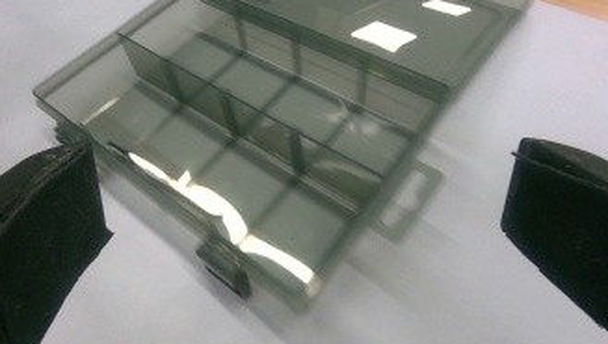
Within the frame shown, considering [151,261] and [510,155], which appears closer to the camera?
[151,261]

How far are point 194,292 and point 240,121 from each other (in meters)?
0.096

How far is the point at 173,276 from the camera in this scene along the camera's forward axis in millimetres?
201

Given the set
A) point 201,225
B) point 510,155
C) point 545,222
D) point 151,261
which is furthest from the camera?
point 510,155

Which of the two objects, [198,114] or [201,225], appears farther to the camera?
[198,114]

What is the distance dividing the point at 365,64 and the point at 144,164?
14.4 cm

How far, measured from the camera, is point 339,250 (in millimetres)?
168

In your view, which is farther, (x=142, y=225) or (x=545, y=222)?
(x=142, y=225)

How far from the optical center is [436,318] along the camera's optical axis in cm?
18.7

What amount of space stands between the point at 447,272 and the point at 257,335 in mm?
94

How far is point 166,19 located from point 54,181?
9.36 inches

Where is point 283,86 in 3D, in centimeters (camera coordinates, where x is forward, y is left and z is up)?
(26.9, 1.4, 5.7)

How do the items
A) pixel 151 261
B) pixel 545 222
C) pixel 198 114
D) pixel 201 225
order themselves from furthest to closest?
1. pixel 198 114
2. pixel 151 261
3. pixel 201 225
4. pixel 545 222

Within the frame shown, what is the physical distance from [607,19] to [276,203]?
0.290m

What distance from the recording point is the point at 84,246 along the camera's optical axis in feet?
0.256

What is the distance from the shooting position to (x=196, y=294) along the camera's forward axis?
0.196 metres

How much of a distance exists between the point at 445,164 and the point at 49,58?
299 millimetres

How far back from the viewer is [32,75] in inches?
11.40

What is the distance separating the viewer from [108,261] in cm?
20.6

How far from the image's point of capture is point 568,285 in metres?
0.080

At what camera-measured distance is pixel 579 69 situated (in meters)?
0.266

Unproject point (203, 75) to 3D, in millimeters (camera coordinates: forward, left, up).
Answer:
(279, 71, 68)

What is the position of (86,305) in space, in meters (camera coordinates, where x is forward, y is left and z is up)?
(0.194, 0.109, -0.067)
